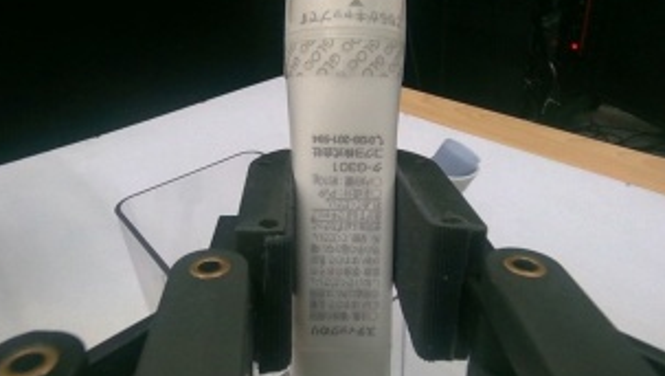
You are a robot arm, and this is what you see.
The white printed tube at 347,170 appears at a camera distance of 8.0 centimetres.
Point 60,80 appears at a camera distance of 50.6 centimetres.
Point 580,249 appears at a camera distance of 29.6 centimetres.
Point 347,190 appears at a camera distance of 8.2 centimetres.
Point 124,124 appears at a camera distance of 57.3 centimetres.
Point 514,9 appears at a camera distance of 161.5 centimetres.
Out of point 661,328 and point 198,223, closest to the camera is point 198,223.
